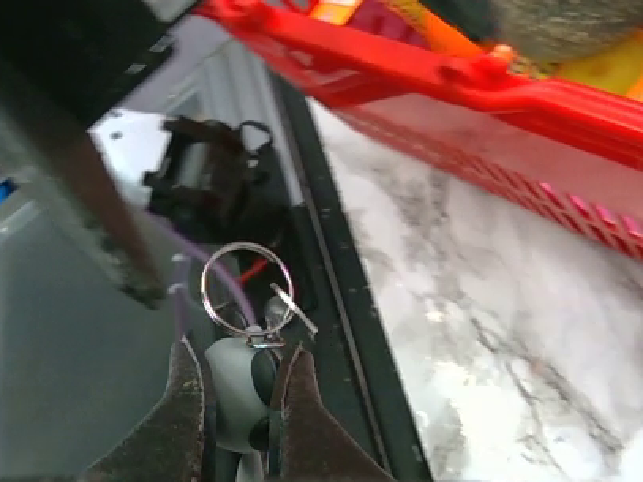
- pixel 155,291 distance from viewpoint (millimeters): 134
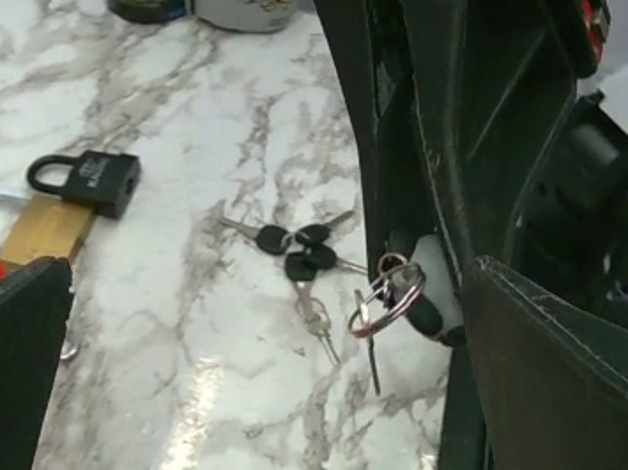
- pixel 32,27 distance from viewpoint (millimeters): 696
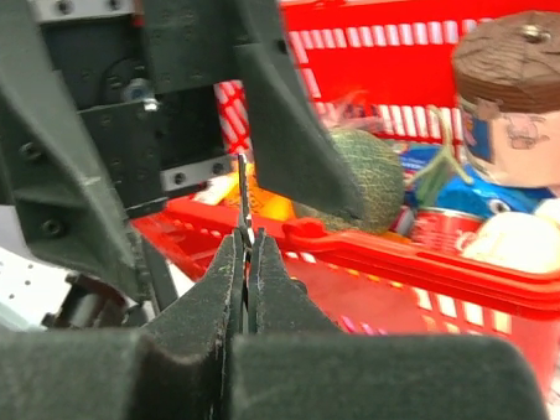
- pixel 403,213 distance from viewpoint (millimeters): 503
